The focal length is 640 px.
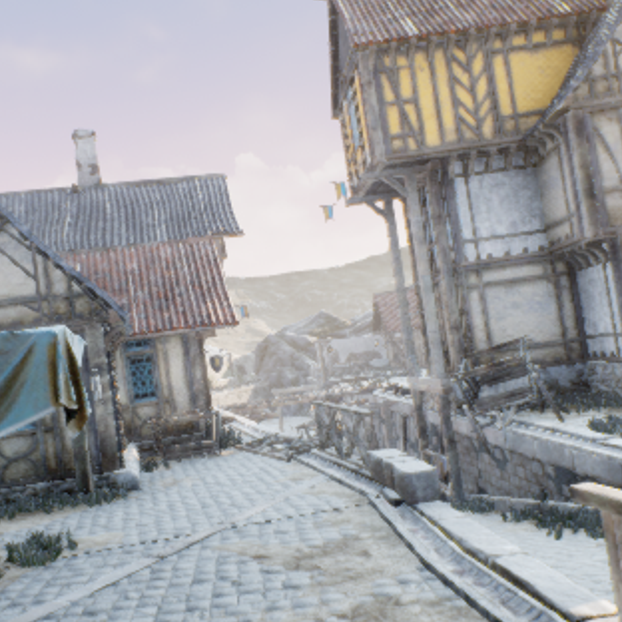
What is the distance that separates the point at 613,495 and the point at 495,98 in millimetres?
16190

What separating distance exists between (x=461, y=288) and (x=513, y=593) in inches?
514

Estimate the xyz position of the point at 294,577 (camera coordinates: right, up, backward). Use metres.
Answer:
(-0.21, -2.72, -6.44)

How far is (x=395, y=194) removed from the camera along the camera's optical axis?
2090cm

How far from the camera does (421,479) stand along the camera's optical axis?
8.29 m

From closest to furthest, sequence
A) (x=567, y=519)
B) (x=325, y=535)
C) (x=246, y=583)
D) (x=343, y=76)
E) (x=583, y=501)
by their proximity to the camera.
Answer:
(x=583, y=501)
(x=246, y=583)
(x=325, y=535)
(x=567, y=519)
(x=343, y=76)

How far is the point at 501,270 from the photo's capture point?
59.1 feet

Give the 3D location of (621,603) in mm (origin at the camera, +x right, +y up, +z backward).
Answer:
(1440, -1393, -3204)

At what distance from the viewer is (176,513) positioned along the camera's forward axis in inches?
385

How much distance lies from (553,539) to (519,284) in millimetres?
8870

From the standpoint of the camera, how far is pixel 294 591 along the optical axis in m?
6.05

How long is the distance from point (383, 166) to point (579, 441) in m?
8.91

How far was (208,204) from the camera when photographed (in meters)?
25.0

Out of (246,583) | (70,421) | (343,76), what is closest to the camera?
(246,583)

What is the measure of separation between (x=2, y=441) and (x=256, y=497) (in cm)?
533

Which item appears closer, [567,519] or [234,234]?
[567,519]

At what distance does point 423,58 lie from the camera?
17.6 metres

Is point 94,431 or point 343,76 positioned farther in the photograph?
point 343,76

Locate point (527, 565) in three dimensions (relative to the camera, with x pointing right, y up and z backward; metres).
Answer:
(1.84, -2.23, -5.79)

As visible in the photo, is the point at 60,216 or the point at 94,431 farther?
the point at 60,216

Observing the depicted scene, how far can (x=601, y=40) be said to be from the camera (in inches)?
622

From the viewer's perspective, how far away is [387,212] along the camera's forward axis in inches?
820

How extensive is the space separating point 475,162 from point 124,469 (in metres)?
12.3
